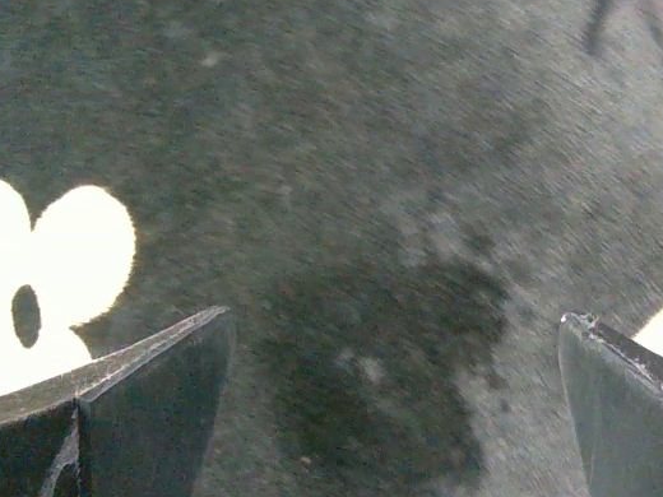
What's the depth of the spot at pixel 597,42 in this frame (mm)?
Roughly 155 millimetres.

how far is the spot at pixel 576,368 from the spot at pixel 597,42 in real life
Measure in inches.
Roughly 3.9 inches in a straight line.

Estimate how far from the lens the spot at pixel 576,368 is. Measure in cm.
The camera is 12.4 centimetres from the spot at pixel 576,368.

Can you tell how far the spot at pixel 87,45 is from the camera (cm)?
I'd say 19.6 centimetres.

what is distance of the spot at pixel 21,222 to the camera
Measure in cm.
Roughly 21.4 centimetres from the viewpoint.

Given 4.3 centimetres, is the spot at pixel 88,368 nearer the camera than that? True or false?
False

